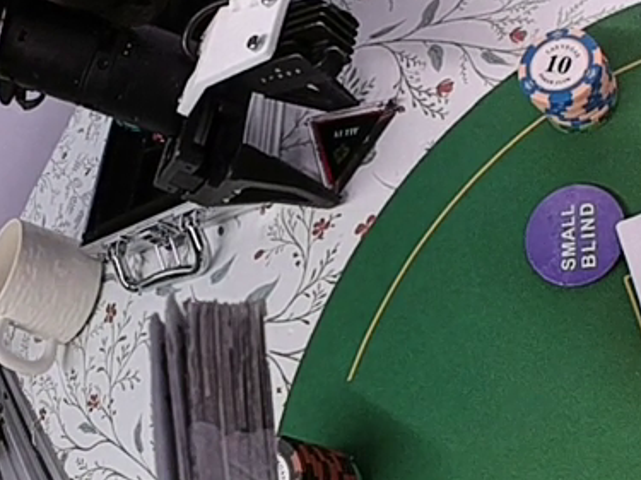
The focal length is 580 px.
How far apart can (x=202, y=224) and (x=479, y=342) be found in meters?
0.221

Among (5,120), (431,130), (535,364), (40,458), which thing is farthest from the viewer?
(5,120)

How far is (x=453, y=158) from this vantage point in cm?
30.0

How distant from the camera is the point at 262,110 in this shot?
1.313ft

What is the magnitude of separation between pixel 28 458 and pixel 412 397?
39.8 centimetres

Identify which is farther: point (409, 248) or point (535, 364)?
point (409, 248)

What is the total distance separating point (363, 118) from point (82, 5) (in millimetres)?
179

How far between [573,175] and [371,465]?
6.44 inches

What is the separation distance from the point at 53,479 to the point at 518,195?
0.420m

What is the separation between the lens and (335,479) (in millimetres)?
239

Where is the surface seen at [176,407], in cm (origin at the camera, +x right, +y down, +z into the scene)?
(-1.6, 1.9, 6.1)

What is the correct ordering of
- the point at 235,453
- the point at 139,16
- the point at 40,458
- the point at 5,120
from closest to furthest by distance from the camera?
the point at 235,453
the point at 139,16
the point at 40,458
the point at 5,120

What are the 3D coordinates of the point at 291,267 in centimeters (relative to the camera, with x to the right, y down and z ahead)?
(-1.7, 1.6, 34.9)

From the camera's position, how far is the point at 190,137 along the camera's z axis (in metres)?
0.281

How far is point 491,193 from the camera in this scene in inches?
10.95

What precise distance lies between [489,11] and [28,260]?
392mm

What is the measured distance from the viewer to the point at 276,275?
35.4 cm

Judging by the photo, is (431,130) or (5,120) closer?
(431,130)

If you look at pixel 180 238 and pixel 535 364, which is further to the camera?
pixel 180 238

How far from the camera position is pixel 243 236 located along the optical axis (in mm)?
389

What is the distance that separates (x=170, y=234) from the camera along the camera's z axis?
430mm

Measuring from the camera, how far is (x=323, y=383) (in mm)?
297

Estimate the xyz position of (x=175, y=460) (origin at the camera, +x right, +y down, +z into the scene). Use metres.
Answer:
(-0.016, 0.025, 0.060)
